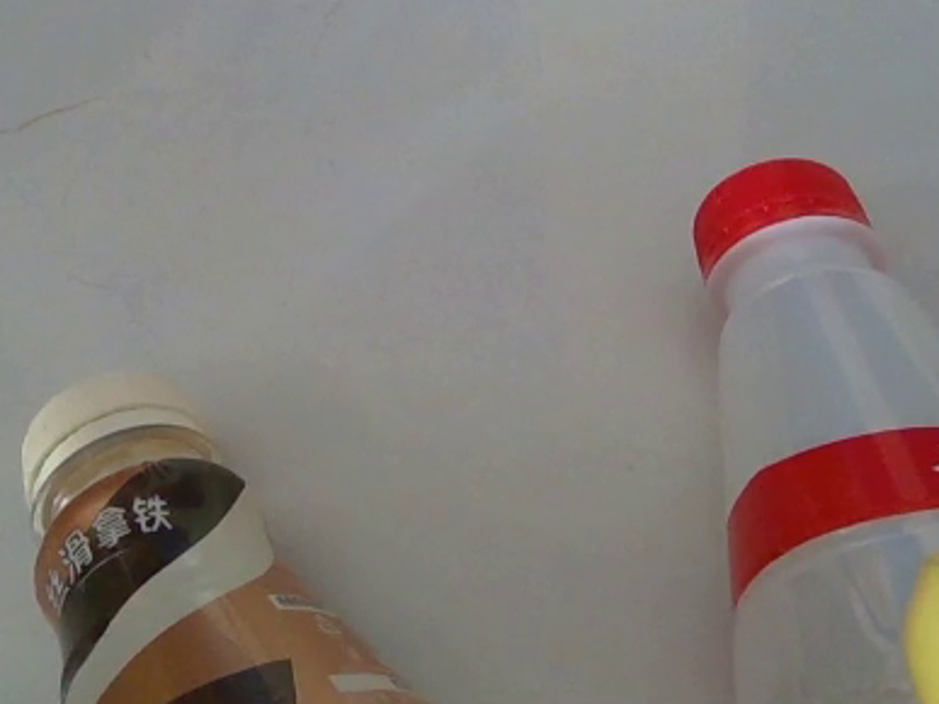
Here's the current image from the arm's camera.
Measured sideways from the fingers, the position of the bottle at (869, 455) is 5.6 centimeters to the right.
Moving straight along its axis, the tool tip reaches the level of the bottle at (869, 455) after 2.9 centimeters.
